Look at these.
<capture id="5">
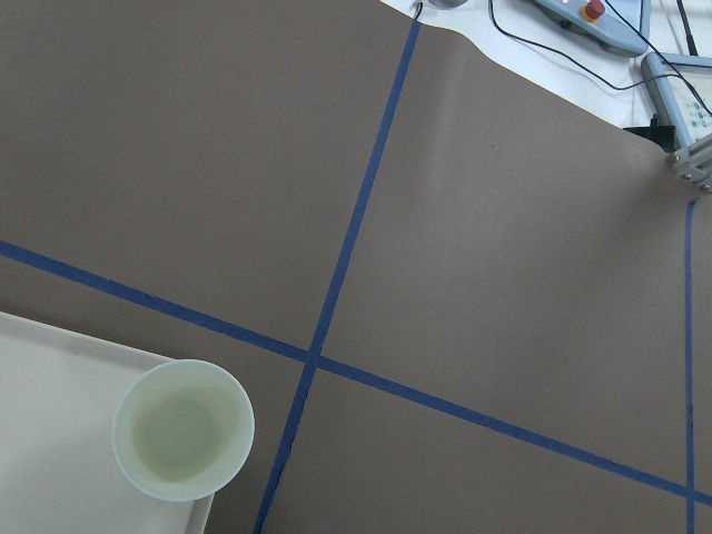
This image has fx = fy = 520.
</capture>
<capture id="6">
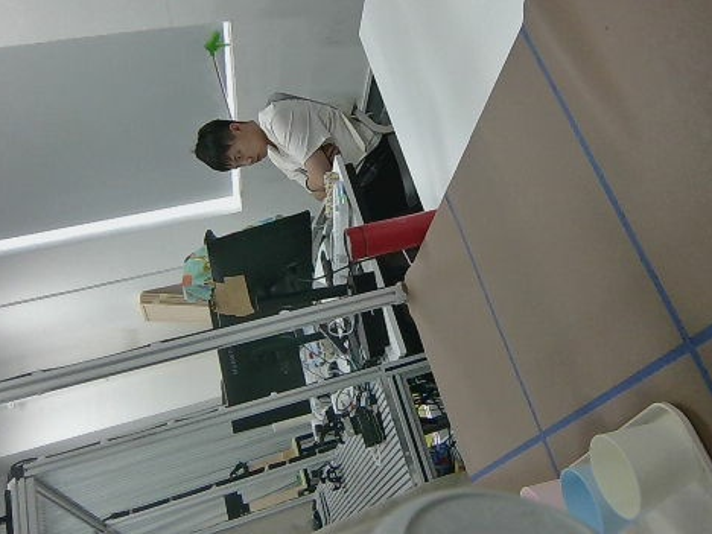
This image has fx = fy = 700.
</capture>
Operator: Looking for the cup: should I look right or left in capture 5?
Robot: Left
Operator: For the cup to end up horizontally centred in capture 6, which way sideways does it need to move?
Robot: Left
